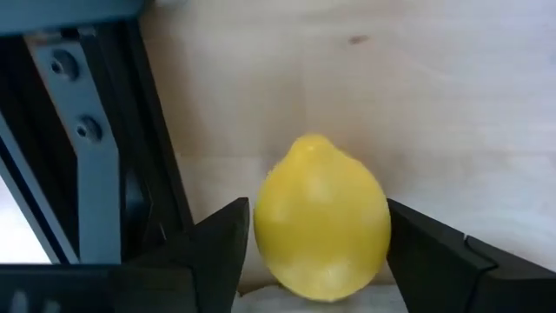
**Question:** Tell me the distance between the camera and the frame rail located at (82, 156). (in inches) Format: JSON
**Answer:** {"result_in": 3.4}

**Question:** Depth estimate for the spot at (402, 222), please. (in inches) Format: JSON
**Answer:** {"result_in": 3.3}

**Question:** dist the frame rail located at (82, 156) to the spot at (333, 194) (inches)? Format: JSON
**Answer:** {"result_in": 3.1}

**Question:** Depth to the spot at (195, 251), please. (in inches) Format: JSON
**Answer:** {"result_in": 2.6}

